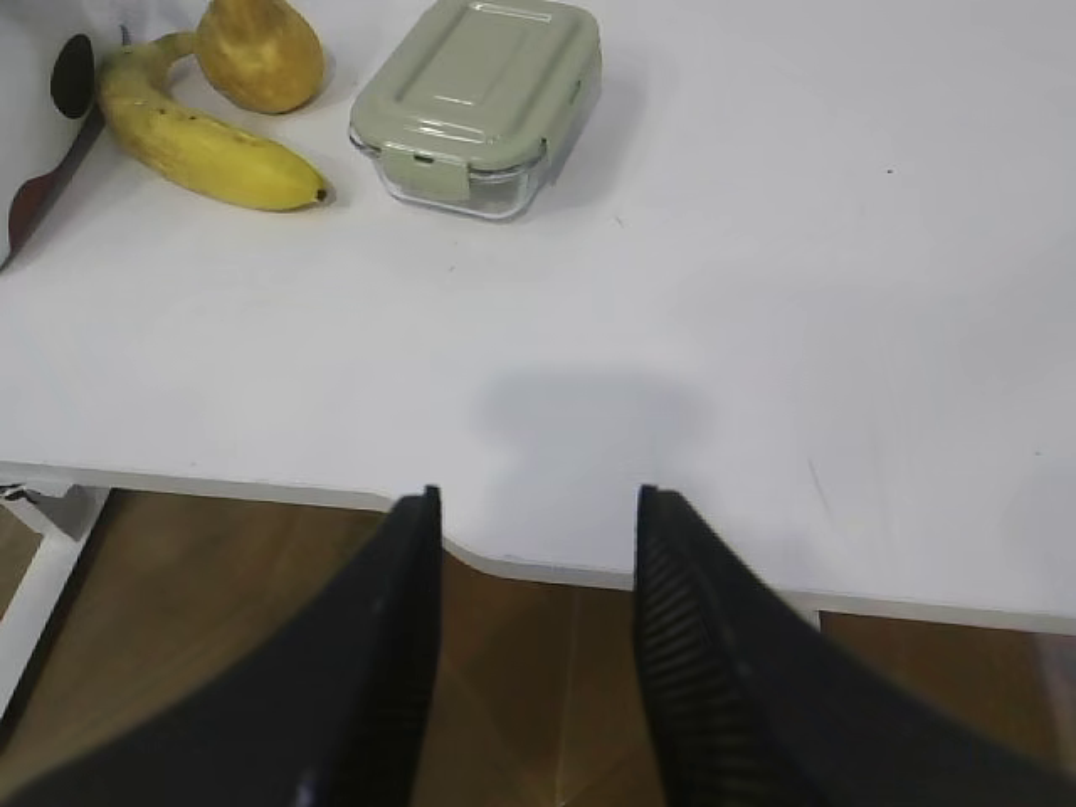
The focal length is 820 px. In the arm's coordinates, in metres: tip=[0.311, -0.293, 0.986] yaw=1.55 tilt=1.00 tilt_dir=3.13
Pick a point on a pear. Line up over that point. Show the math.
Pear: at (261, 56)
Going straight down, the gripper lands at: (542, 758)
Gap right in the image ~ -0.151 m
Gap up in the image ~ 0.365 m
Image right, in the arm's axes = (cos(yaw), sin(yaw)) = (cos(1.55), sin(1.55)) = (0.021, 1.000)
Image up, in the arm's axes = (-sin(yaw), cos(yaw)) = (-1.000, 0.021)
Move = gap right * image right + gap up * image up = -0.151 * (0.021, 1.000) + 0.365 * (-1.000, 0.021) = (-0.368, -0.143) m
New position = tip + move = (0.311, -0.293) + (-0.368, -0.143) = (-0.057, -0.436) m
Length of the move = sqrt((-0.368)**2 + (-0.143)**2) = 0.395 m
Lined up before moving (within 0.02 m)? 0.395 >= 0.02, so no
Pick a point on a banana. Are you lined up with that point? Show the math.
Banana: at (194, 142)
Going straight down, the gripper lands at: (542, 758)
Gap right in the image ~ -0.177 m
Gap up in the image ~ 0.301 m
Image right, in the arm's axes = (cos(yaw), sin(yaw)) = (cos(1.55), sin(1.55)) = (0.021, 1.000)
Image up, in the arm's axes = (-sin(yaw), cos(yaw)) = (-1.000, 0.021)
Move = gap right * image right + gap up * image up = -0.177 * (0.021, 1.000) + 0.301 * (-1.000, 0.021) = (-0.305, -0.171) m
New position = tip + move = (0.311, -0.293) + (-0.305, -0.171) = (0.006, -0.464) m
Length of the move = sqrt((-0.305)**2 + (-0.171)**2) = 0.350 m
Lined up (within 0.02 m)? 0.350 >= 0.02, so no
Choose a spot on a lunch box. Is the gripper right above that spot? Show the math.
Lunch box: at (479, 101)
Going straight down, the gripper lands at: (542, 758)
Gap right in the image ~ -0.024 m
Gap up in the image ~ 0.296 m
Image right, in the arm's axes = (cos(yaw), sin(yaw)) = (cos(1.55), sin(1.55)) = (0.021, 1.000)
Image up, in the arm's axes = (-sin(yaw), cos(yaw)) = (-1.000, 0.021)
Move = gap right * image right + gap up * image up = -0.024 * (0.021, 1.000) + 0.296 * (-1.000, 0.021) = (-0.297, -0.018) m
New position = tip + move = (0.311, -0.293) + (-0.297, -0.018) = (0.014, -0.311) m
Length of the move = sqrt((-0.297)**2 + (-0.018)**2) = 0.298 m
Lined up (within 0.02 m)? 0.298 >= 0.02, so no
